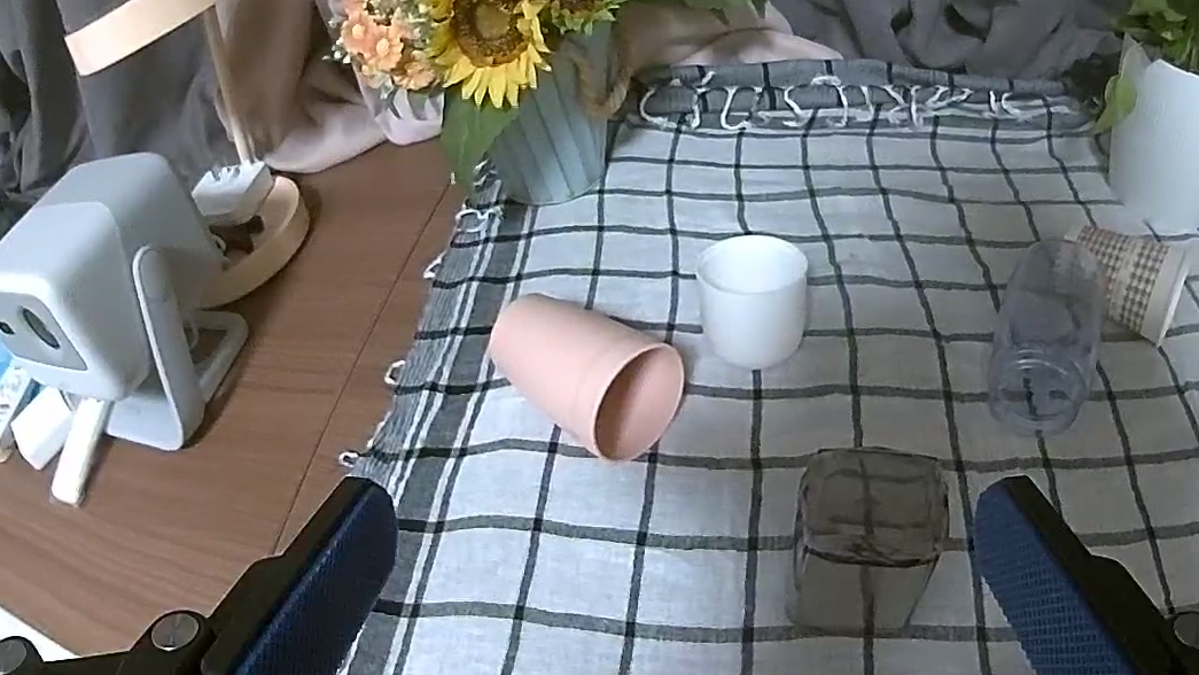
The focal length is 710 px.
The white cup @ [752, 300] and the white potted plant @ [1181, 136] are 378 mm apart.
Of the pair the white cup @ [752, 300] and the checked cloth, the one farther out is the white cup.
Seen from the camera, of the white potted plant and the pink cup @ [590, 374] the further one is the white potted plant.
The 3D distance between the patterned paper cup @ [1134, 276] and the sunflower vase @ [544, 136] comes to 448 mm.
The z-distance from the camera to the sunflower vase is 543 mm.
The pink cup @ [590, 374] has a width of 69 mm.
